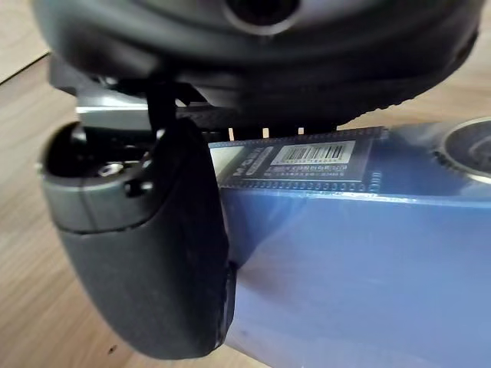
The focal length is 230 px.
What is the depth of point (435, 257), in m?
0.07
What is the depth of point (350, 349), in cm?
10.6
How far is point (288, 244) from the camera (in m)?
0.08
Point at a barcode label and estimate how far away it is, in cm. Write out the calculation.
Pixel: (336, 152)
Endpoints: (275, 157), (352, 151)
Size in the image = √((352 - 275)² + (157 - 151)²) = 77 px
Physical size ≈ 2.7 cm
Depth = focal length × physical size / size in the image = 230 × 2.7 / 77 = 8.1 cm
